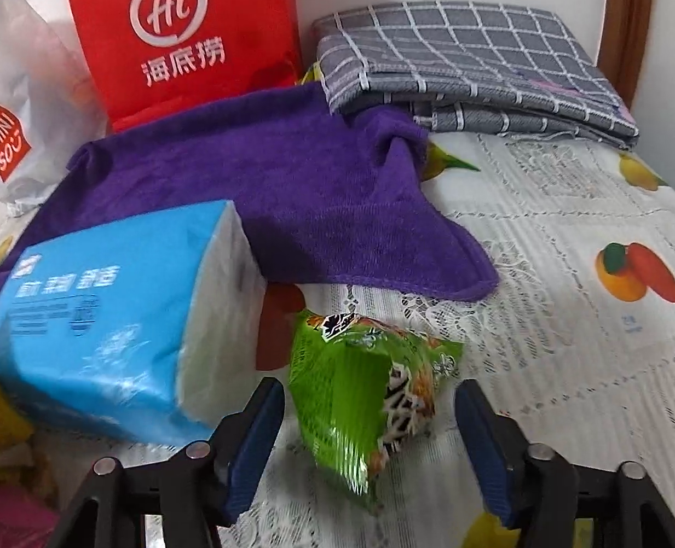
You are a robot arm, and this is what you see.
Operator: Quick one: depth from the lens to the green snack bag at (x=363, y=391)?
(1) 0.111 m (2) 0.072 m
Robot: 2
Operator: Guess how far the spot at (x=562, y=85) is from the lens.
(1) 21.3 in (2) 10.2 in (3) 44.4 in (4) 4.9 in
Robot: 2
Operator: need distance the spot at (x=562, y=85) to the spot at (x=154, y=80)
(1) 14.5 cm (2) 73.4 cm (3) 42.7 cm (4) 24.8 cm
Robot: 3
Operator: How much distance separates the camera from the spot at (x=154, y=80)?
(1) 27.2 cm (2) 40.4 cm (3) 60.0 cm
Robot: 1
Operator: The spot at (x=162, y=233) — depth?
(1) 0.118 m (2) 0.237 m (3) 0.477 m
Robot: 1
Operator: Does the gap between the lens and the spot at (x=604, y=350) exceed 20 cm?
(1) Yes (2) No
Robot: 2
